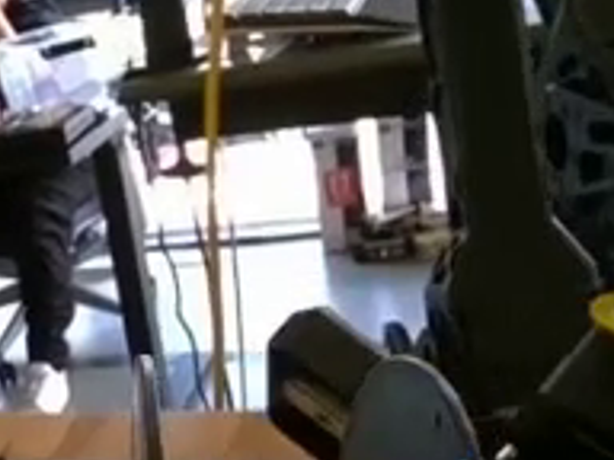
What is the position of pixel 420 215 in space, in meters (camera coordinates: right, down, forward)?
(0.344, -0.037, 3.568)

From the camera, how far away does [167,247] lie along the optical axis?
3.331 meters

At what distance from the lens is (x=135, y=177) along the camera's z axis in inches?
93.34

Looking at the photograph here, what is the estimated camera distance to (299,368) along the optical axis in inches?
11.69

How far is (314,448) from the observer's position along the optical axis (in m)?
0.337

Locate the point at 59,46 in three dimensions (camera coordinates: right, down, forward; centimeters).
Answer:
(-53.9, -40.6, 227.6)

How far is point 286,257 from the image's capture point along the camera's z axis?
11.875 feet

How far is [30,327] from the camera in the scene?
2.824 metres

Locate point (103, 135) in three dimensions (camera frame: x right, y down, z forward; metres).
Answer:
(-0.414, -0.196, 2.135)

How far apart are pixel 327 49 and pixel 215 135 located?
5.92 inches

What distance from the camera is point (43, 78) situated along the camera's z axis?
2265mm

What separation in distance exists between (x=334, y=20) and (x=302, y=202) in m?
2.772

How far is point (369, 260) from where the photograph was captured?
11.540 feet

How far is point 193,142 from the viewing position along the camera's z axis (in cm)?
106.0

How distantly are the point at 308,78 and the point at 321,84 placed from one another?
0.013m
